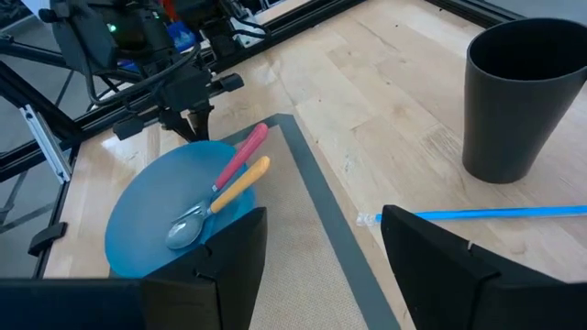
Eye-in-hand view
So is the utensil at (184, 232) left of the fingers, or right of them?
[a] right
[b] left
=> [b]
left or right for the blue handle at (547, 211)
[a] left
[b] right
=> [b]
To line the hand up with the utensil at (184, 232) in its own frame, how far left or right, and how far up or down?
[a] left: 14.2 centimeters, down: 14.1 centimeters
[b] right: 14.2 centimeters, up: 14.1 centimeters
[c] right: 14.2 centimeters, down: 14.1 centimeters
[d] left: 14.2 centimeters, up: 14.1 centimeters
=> [a]
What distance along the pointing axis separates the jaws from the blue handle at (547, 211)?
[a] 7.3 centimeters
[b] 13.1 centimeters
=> [b]
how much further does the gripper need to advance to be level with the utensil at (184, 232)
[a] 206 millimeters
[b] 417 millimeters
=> [a]
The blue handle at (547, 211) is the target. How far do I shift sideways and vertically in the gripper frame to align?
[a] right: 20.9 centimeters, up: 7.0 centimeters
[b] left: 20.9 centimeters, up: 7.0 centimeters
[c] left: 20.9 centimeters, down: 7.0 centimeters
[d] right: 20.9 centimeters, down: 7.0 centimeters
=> [d]
